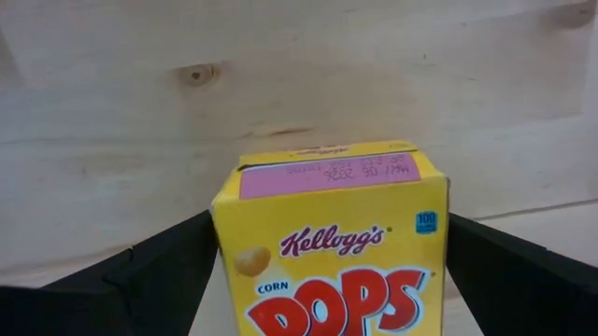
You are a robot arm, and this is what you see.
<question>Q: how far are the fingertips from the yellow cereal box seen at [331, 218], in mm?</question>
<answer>16 mm.</answer>
